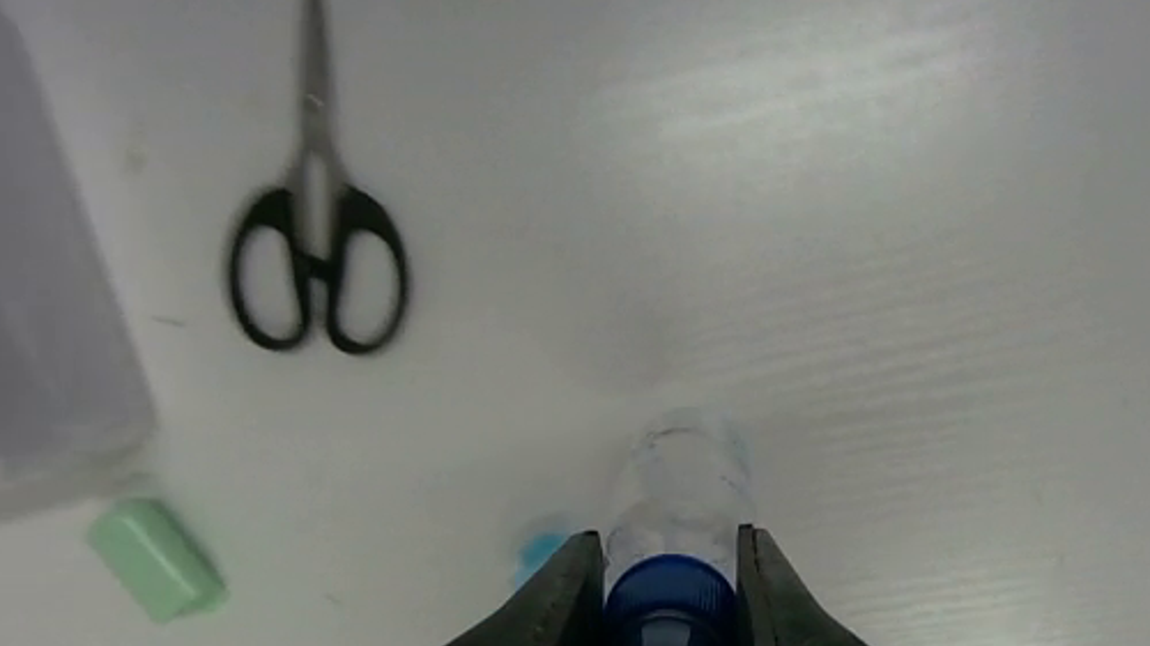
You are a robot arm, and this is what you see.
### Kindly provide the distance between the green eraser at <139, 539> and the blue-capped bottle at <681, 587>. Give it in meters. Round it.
0.24

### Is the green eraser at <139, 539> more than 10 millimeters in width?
yes

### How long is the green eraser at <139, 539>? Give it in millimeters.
43

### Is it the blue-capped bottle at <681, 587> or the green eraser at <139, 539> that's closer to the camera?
blue-capped bottle

